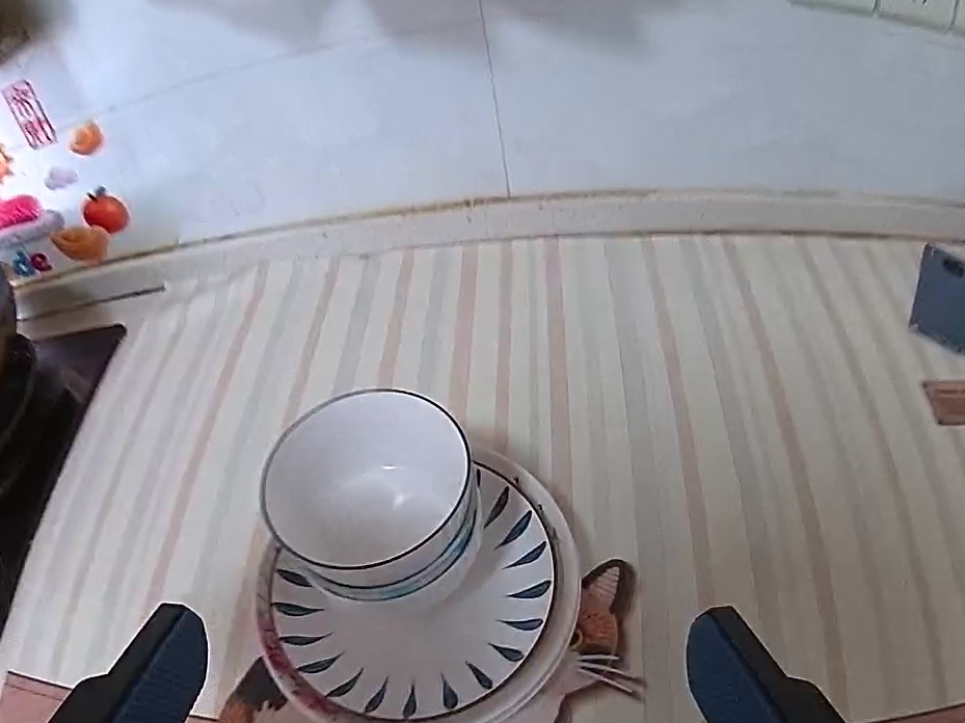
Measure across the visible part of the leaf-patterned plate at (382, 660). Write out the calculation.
Actual size ≈ 17.7 cm
Edge pixels: (291, 667), (553, 550)
Size in pixels = √((553 - 291)² + (667 - 550)²) = 287 px
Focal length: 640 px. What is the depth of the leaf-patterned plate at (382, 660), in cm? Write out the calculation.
Depth = focal length × actual size / size in pixels = 640 × 17.7 / 287 = 39.5 cm
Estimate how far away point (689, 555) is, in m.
0.41
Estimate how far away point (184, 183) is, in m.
0.61
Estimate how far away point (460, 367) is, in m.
0.54
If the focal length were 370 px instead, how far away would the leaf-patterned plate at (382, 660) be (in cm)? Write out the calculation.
Depth = focal length × actual size / size in pixels = 370 × 17.7 / 287 = 22.8 cm
